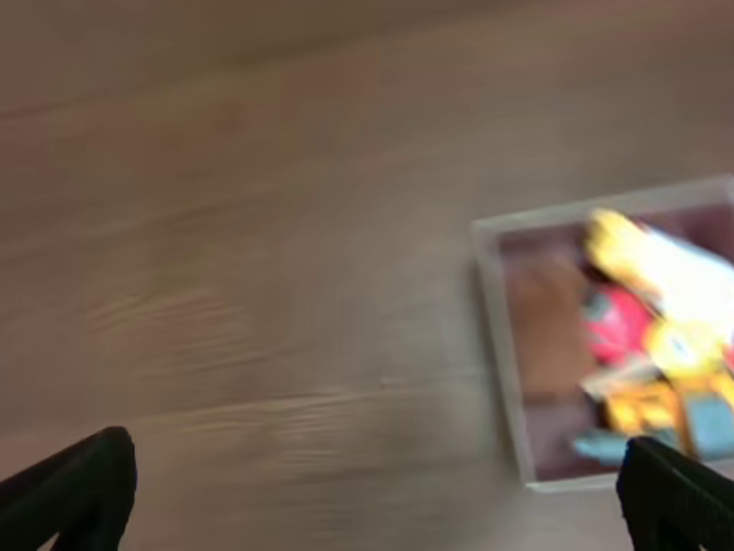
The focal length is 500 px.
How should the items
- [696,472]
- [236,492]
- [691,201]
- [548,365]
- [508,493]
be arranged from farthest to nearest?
[236,492] > [508,493] > [691,201] > [548,365] > [696,472]

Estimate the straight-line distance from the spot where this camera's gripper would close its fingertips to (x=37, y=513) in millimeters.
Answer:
54

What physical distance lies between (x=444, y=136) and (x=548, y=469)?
1.046 feet

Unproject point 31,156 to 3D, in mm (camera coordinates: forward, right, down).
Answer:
(578, -385, -136)

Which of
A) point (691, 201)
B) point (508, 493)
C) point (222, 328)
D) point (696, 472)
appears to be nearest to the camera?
point (696, 472)

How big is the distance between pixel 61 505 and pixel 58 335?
522 millimetres

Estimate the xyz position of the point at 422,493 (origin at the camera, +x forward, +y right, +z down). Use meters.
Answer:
(0.425, 0.048, 0.188)

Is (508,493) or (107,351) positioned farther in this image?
(107,351)

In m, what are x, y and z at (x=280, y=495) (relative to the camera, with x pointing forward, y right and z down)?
(0.445, -0.077, 0.196)

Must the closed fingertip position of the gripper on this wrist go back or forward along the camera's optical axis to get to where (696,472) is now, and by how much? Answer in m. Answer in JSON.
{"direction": "back", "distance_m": 0.021}

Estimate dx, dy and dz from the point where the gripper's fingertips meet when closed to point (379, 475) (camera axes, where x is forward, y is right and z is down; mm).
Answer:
(340, 10, 141)

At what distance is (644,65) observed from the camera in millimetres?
478

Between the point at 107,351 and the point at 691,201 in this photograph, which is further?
the point at 107,351

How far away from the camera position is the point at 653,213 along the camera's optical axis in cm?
38.1

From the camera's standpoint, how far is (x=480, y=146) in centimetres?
48.9

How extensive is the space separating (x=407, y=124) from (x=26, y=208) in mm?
433

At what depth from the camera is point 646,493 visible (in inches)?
3.33

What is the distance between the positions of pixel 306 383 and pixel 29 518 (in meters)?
0.401

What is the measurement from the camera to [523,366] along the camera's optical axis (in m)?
0.359

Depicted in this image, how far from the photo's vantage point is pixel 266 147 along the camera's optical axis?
1.735ft

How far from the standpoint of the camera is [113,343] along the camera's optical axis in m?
0.507

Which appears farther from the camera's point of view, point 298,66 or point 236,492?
point 298,66

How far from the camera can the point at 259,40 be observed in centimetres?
56.0

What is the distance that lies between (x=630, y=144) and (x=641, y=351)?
0.696 ft

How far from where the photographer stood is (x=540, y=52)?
500mm

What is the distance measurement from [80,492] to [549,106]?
0.507 metres

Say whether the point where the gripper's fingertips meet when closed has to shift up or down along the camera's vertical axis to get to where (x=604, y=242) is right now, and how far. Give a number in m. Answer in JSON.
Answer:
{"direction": "up", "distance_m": 0.059}
